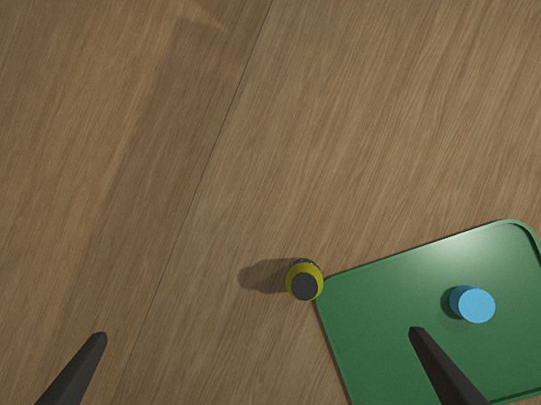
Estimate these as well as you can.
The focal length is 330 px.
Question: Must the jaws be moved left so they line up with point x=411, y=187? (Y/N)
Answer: N

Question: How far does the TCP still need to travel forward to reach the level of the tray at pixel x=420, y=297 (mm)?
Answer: That'd be 265 mm.

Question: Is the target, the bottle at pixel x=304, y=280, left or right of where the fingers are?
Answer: Pretty sure it's right.

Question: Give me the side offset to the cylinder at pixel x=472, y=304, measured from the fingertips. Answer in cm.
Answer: Should be 27.1 cm right.

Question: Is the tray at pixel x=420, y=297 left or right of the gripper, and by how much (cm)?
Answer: My estimate is 22.4 cm right.

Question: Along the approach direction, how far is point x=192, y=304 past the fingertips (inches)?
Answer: Still 11.8 in.

